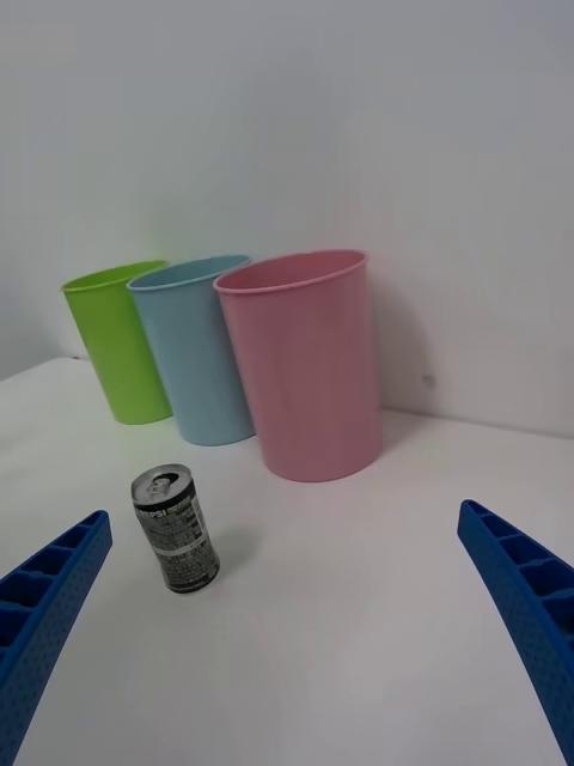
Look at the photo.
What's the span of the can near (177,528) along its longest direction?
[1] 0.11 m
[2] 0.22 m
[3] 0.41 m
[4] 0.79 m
1
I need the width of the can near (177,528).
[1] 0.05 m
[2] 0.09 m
1
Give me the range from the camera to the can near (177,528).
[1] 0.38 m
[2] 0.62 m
1
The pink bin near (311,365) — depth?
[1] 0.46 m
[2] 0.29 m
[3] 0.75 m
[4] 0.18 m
1
